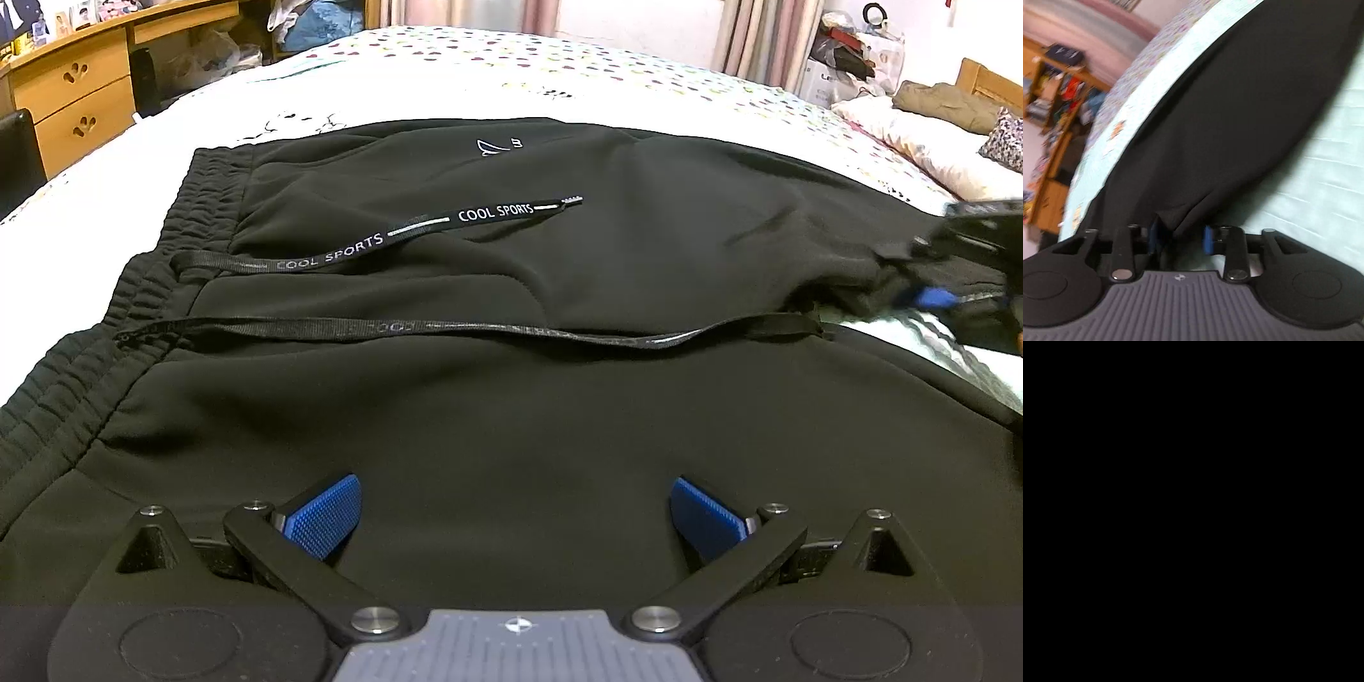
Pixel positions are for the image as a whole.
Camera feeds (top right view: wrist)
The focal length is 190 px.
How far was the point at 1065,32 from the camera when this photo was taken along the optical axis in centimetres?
139.5

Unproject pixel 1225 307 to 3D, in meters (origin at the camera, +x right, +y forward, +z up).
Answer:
(0.009, 0.044, -0.037)

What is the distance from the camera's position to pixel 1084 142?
196.9 cm

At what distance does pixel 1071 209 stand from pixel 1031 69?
6.226 ft

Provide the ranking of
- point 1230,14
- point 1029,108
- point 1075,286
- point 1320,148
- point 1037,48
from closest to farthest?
point 1075,286
point 1320,148
point 1230,14
point 1037,48
point 1029,108

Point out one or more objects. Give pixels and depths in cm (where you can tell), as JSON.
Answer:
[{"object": "pants", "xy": [1233, 118]}, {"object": "pale green sheet", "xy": [1337, 183], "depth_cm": 10.2}]

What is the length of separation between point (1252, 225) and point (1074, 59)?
2.266 metres

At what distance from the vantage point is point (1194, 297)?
4.8 centimetres

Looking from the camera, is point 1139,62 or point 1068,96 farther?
point 1068,96

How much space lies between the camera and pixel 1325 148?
117 millimetres

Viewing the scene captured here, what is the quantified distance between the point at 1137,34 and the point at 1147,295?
2.257 metres

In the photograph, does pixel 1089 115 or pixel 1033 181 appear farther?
pixel 1089 115

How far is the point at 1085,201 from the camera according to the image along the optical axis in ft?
1.838

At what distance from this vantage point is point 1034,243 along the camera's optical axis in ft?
4.159

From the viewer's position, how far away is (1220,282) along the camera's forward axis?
54mm

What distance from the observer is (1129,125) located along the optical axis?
0.504m

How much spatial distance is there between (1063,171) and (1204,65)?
5.977 feet

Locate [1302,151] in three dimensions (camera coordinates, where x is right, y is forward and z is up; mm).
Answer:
(82, 130, 14)
